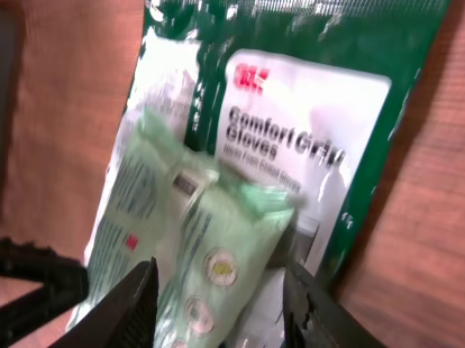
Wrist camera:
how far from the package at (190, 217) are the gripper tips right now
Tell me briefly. About 38 mm from the package at (190, 217).
